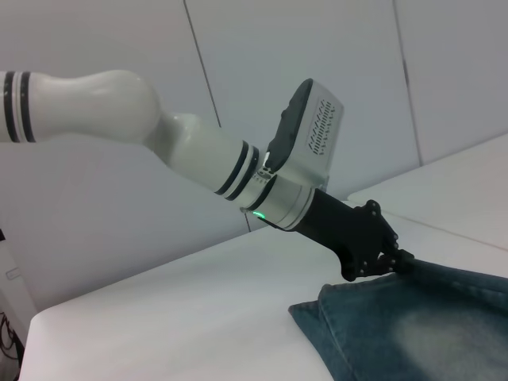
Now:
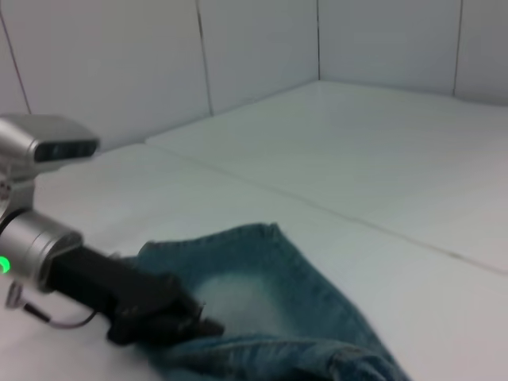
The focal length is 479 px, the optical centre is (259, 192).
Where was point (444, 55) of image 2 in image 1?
out of view
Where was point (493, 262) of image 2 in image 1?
out of view
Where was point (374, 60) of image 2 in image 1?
out of view
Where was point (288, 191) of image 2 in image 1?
out of view
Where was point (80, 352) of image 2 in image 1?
out of view
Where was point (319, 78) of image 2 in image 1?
out of view
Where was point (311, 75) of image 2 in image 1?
out of view
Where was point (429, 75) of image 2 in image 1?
out of view
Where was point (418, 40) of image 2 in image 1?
out of view
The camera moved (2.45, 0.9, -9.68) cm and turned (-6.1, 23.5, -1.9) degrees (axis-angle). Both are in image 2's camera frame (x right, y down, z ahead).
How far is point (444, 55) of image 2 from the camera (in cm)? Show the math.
Same point in image 1: out of view, so can't triangulate
Estimated depth ≈ 106.3 cm
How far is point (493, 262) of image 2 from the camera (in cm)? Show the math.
Same point in image 1: out of view, so can't triangulate
Estimated depth ≈ 53.5 cm
